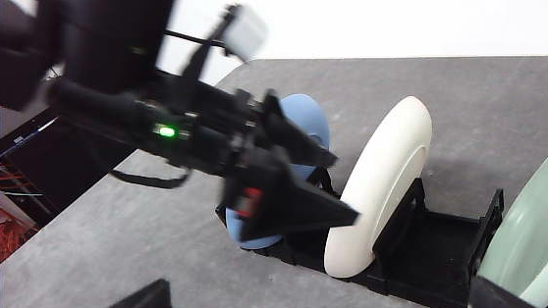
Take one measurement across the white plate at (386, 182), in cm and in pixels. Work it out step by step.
True size ~ 17.7 cm
Opposite edges: (330, 273), (423, 104)
Size in the image = sqrt((423 - 330)**2 + (273 - 104)**2) = 193 px
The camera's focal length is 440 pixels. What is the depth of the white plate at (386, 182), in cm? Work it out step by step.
Depth = focal length * true size / size in the image = 440 * 17.7 / 193 = 40.4 cm
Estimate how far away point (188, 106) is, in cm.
30.2
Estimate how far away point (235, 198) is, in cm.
31.2
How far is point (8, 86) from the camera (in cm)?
27.8
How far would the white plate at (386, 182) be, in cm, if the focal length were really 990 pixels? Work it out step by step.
Depth = focal length * true size / size in the image = 990 * 17.7 / 193 = 90.8 cm
